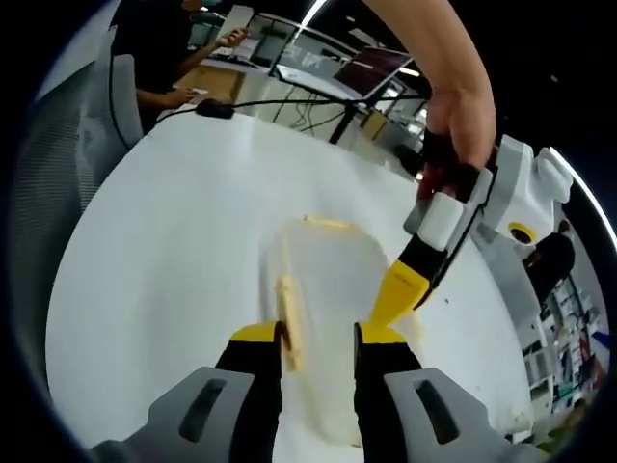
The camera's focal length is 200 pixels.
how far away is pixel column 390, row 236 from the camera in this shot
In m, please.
0.370 meters.

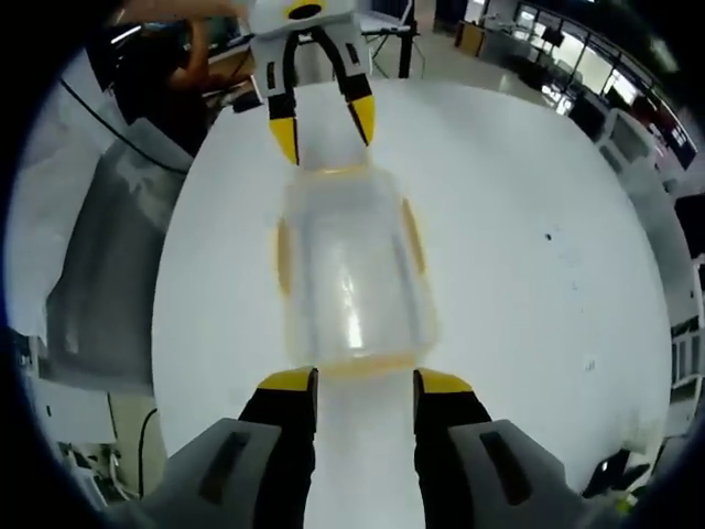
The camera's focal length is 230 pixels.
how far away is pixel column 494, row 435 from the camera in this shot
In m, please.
0.052 meters.

